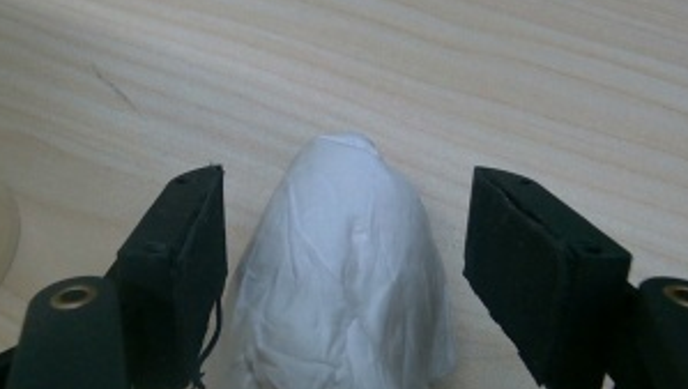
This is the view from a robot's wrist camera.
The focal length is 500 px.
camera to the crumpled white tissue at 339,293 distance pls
Roughly 9.5 cm.
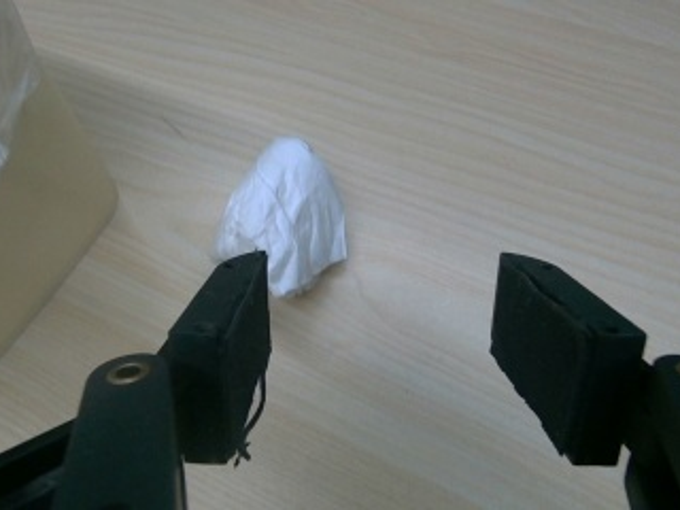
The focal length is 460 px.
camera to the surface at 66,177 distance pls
Roughly 18.9 cm.
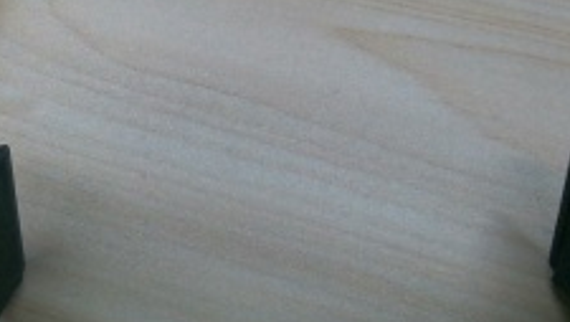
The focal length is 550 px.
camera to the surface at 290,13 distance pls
Roughly 12.1 cm.
